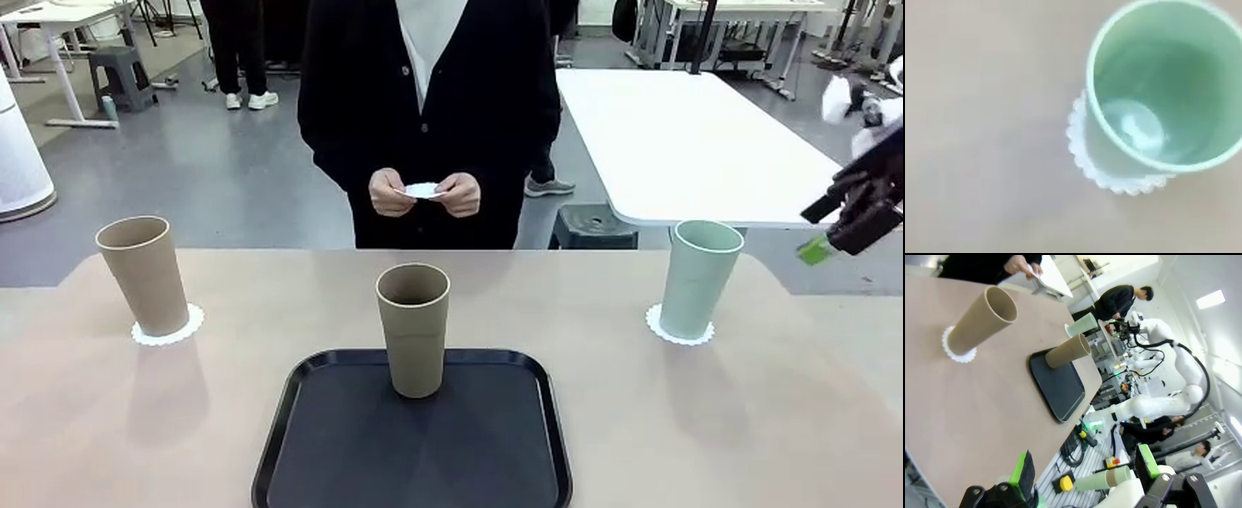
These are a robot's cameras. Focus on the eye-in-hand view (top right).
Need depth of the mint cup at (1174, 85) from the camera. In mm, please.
319 millimetres
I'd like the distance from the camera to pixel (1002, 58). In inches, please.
15.0 inches
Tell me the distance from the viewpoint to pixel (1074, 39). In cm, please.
38.7 centimetres
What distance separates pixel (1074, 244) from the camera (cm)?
35.5 centimetres
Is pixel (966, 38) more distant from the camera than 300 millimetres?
Yes
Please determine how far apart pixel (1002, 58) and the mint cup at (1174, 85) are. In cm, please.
14.5 centimetres
